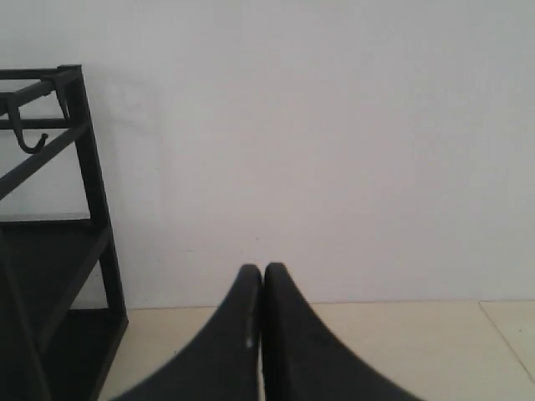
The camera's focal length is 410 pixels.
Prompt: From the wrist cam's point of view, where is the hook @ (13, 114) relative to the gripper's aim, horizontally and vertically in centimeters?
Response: left: 20.3 cm; up: 0.6 cm

